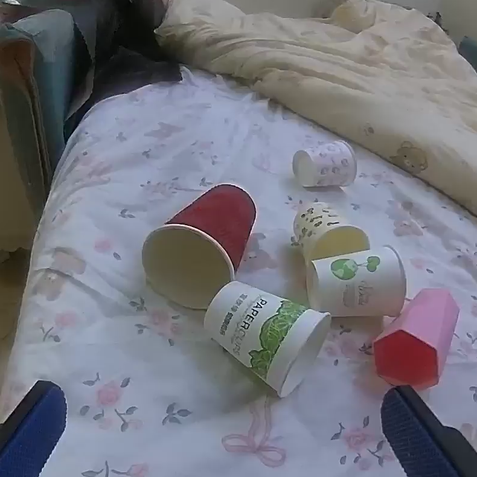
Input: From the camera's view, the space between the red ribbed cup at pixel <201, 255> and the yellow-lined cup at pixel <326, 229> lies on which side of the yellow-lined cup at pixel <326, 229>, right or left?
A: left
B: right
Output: A
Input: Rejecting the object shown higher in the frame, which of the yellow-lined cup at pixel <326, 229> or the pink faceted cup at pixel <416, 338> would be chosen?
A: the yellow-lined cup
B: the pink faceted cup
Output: B
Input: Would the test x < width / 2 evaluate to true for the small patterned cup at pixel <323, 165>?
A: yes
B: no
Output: B
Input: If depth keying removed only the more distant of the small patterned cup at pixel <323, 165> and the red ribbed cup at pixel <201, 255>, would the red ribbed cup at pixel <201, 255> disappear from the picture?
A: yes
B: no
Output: B
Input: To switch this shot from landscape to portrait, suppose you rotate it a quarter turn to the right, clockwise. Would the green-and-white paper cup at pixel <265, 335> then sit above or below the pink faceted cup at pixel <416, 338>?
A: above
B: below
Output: A
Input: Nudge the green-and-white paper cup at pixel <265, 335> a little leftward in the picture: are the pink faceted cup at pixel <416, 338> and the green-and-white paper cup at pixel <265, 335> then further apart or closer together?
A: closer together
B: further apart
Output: B
